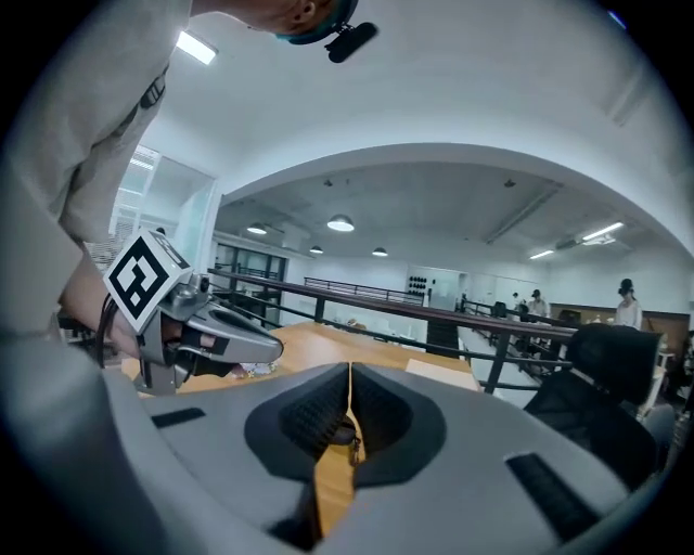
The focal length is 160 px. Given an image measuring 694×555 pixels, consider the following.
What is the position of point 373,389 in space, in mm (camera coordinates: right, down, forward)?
(13, 60, 79)

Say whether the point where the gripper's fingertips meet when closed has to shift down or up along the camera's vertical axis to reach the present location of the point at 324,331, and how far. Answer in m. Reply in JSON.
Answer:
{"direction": "down", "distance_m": 0.269}

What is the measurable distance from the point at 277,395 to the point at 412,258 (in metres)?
5.461

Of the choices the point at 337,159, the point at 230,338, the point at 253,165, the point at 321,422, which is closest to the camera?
the point at 321,422

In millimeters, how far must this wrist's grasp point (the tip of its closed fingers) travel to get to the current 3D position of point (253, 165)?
2714

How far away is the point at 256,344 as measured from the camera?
14.1 centimetres

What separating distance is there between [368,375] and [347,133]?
1.825 m

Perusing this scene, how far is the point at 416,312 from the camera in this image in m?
0.971

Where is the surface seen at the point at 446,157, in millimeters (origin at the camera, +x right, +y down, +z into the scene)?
(692, -885, 910)

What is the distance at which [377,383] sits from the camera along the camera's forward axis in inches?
3.01

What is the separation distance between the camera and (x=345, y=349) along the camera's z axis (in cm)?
79.0

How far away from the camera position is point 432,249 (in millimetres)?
4882

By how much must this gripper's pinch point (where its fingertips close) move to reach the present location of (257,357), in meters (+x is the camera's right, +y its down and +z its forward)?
(-0.084, 0.022, 0.034)

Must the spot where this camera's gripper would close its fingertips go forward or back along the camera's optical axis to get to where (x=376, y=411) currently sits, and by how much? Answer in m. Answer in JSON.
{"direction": "back", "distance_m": 0.031}

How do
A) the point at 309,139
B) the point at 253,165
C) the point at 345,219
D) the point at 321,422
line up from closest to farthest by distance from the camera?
the point at 321,422 → the point at 309,139 → the point at 253,165 → the point at 345,219

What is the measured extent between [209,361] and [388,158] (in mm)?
1500

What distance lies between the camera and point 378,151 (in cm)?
107.9

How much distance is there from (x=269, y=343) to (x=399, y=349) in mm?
912

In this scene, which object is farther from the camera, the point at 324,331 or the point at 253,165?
the point at 253,165

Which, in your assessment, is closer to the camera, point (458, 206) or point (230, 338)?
point (230, 338)

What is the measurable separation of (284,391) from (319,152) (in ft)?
5.968

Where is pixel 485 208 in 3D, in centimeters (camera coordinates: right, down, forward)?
(290.6, -154.9, 274.9)

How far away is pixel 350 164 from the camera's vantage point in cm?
126.5

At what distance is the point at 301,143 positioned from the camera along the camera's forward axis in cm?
145.0

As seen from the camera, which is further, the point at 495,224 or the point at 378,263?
the point at 378,263

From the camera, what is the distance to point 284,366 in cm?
51.8

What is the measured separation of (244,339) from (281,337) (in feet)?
2.304
